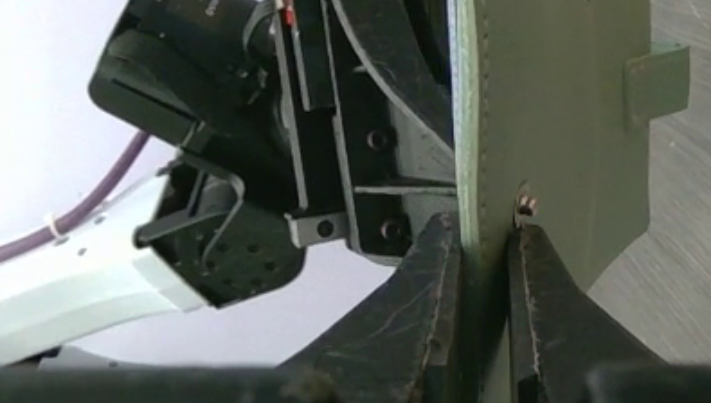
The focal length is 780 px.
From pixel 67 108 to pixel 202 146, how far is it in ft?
1.573

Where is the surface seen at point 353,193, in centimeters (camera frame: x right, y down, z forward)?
(0.0, -0.3, 25.3)

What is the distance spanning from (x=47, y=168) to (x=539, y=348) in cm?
77.9

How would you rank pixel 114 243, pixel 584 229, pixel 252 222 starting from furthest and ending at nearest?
pixel 114 243, pixel 252 222, pixel 584 229

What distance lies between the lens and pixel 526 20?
13.5 centimetres

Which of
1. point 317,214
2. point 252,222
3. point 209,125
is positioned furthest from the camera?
point 252,222

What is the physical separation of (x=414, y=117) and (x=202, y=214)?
0.570 feet

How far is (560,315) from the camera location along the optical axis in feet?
0.298

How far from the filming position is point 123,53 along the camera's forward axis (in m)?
0.316

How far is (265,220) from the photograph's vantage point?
361 mm

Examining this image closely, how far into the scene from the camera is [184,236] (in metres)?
0.376

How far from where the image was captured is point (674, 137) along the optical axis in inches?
17.16

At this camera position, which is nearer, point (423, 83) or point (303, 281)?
point (423, 83)

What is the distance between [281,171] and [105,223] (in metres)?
0.107

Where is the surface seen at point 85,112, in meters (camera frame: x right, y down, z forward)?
(-0.244, -0.085, 0.775)

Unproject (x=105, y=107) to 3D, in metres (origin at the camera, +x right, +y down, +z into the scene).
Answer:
(-0.103, -0.041, 0.352)

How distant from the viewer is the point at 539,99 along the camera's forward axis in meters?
0.142

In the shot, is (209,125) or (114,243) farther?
(114,243)

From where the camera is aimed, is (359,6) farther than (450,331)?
Yes

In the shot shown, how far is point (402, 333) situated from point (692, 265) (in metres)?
0.354

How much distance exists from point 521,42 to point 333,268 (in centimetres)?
72.8

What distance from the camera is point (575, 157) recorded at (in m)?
0.157

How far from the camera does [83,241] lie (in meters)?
0.413
